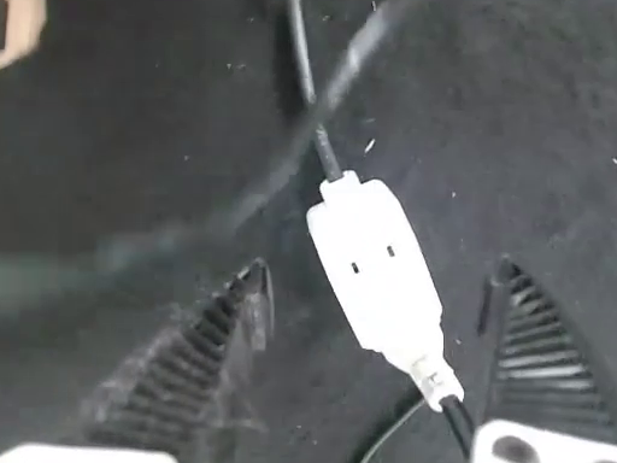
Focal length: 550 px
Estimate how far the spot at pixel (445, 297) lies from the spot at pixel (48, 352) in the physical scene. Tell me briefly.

approx 13.6cm

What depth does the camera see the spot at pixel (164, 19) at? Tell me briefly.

15.0cm from the camera.

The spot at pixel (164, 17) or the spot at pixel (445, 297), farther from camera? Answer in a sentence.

The more distant is the spot at pixel (445, 297).

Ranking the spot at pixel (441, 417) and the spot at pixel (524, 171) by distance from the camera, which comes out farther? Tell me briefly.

Looks like the spot at pixel (441, 417).

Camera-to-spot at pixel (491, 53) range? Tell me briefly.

Roughly 16.4cm from the viewpoint.

